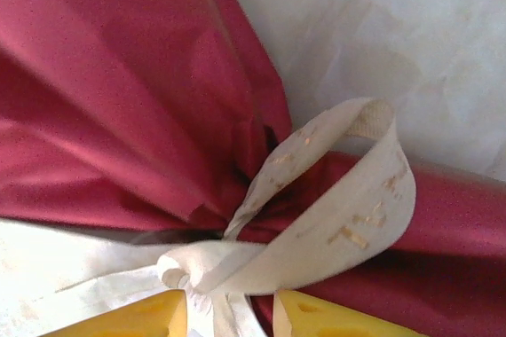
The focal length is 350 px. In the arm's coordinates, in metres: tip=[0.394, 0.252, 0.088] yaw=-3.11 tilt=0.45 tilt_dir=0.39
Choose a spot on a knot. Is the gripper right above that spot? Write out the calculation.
Knot: at (185, 270)
Where the gripper would land: (241, 285)
Error right in the image ~ -0.023 m
Error up in the image ~ -0.012 m, after correcting for the viewing angle (in raw pixels, the point is above the landing spot)
Image right, in the arm's axes = (cos(yaw), sin(yaw)) = (cos(-3.11), sin(-3.11)) = (-1.000, -0.032)
Image up, in the arm's axes = (-sin(yaw), cos(yaw)) = (0.032, -1.000)
Move = error right * image right + error up * image up = -0.023 * (-1.000, -0.032) + (-0.012) * (0.032, -1.000) = (0.023, 0.013) m
New position = tip + move = (0.394, 0.252) + (0.023, 0.013) = (0.417, 0.265) m
Length of the move = sqrt(0.023**2 + 0.013**2) = 0.026 m
Lined up (within 0.02 m)? 0.026 >= 0.02, so no
